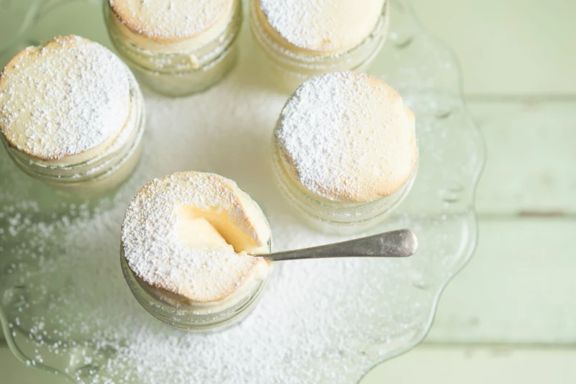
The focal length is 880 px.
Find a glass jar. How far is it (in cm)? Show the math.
Pixel: (196, 311)
Edges: (134, 296), (255, 302)
Size in the image = sqrt((255 - 134)**2 + (302 - 296)**2) = 121 px
Real size ~ 6.2 cm
Distance from the camera = focal length * real size / size in the image = 880 * 6.2 / 121 = 45.1 cm
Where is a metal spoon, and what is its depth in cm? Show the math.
Pixel: (357, 247)
Edges: (264, 257), (417, 241)
Size in the image = sqrt((417 - 264)**2 + (257 - 241)**2) = 154 px
Real size ~ 7.8 cm
Distance from the camera = focal length * real size / size in the image = 880 * 7.8 / 154 = 44.6 cm
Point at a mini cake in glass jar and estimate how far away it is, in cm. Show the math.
Pixel: (345, 151)
Edges: (343, 232), (346, 71)
Size in the image = sqrt((346 - 343)**2 + (232 - 71)**2) = 161 px
Real size ~ 8.4 cm
Distance from the camera = focal length * real size / size in the image = 880 * 8.4 / 161 = 45.9 cm
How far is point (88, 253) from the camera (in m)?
0.51
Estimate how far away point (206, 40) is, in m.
0.49
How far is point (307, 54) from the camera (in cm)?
48.5
